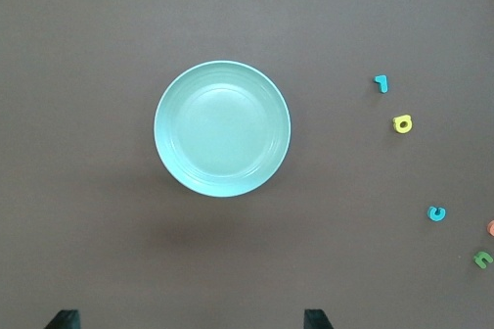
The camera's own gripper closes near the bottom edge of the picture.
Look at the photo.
- find the forward offset of the green plate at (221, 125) from the fingertips along the approach axis
Report lengths in cm. Round it.
- Only counting the approach direction, the green plate is forward of the fingertip plane by 41 cm.
- From the wrist cam's point of view, where is the green plate relative to the gripper's aim, horizontally and vertically (cm)? Round it.
- To center the green plate on the tool axis, the gripper moves 2 cm right and 10 cm up.
